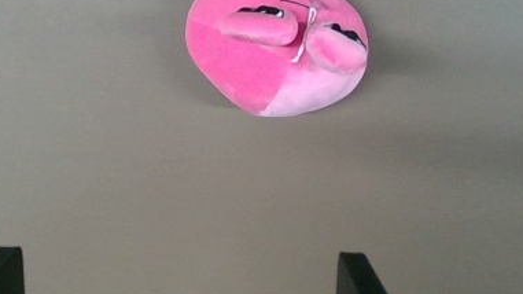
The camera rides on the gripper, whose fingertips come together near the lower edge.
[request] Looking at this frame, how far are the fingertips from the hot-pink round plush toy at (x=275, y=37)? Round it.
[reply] Close to 12 in.
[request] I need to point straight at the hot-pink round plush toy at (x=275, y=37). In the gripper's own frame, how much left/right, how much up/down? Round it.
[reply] It's 2 in to the right and 3 in up.
